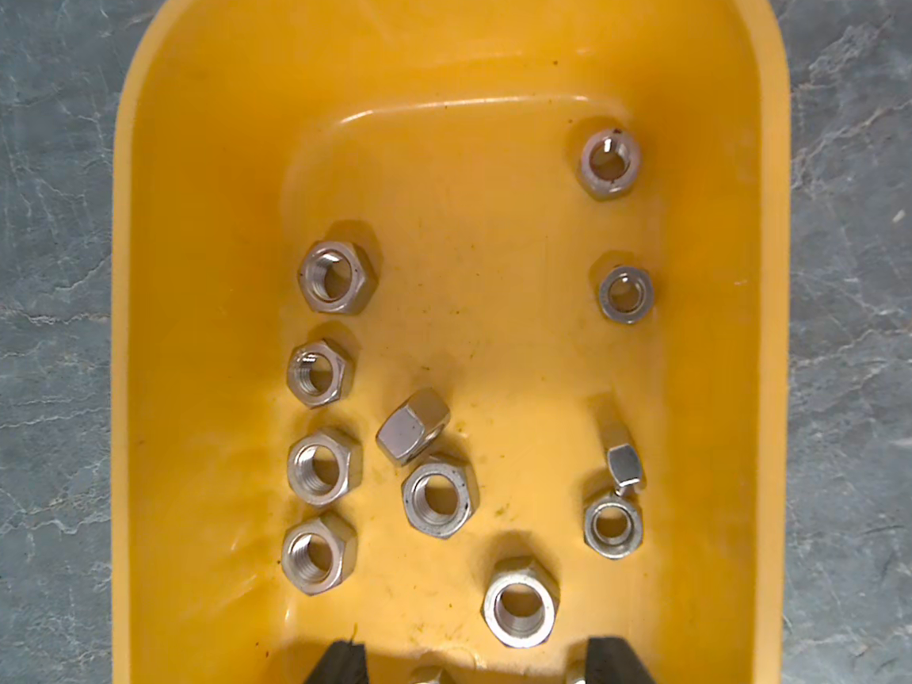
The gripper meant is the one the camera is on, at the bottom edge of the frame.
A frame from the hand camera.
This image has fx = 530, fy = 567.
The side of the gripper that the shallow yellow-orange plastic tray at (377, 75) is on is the left.
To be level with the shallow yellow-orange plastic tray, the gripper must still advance 139 millimetres.
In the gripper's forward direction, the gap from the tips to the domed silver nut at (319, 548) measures 86 millimetres.
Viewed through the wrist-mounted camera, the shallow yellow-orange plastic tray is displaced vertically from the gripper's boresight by 91 millimetres up.
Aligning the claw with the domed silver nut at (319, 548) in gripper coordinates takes 54 millimetres left and 55 millimetres down.
